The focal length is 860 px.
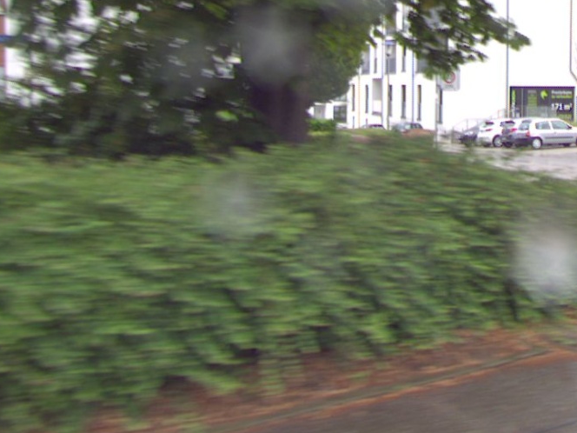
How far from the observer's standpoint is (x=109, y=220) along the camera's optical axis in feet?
13.8

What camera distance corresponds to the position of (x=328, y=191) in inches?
187

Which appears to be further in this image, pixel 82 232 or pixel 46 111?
pixel 46 111

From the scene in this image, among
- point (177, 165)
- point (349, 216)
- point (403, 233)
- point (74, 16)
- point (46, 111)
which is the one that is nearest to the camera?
point (349, 216)

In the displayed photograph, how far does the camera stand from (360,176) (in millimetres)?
5457

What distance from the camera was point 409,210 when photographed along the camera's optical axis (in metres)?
5.25

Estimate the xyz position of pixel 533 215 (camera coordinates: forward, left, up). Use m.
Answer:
(5.57, -1.61, 0.00)

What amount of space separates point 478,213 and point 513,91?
50.1m

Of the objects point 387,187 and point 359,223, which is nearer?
point 359,223

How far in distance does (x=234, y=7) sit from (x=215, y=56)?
512 mm

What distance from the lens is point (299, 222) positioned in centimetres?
451

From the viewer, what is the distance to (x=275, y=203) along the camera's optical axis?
458cm

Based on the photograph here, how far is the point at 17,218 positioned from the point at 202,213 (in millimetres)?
789

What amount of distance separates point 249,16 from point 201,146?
164 cm

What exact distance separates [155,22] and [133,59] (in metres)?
1.77

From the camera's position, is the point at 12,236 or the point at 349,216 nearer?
the point at 12,236

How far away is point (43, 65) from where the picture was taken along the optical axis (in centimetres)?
859

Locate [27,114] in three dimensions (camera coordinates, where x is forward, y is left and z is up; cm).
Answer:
(872, 242, 96)

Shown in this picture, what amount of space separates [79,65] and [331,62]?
101 feet

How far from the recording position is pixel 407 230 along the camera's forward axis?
16.6ft

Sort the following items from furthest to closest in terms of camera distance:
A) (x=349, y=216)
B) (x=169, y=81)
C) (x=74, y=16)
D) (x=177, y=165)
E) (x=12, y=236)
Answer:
1. (x=177, y=165)
2. (x=74, y=16)
3. (x=169, y=81)
4. (x=349, y=216)
5. (x=12, y=236)

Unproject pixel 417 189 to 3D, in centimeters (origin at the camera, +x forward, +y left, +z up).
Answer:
(544, -81, 16)

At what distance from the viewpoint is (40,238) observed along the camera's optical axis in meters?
3.98
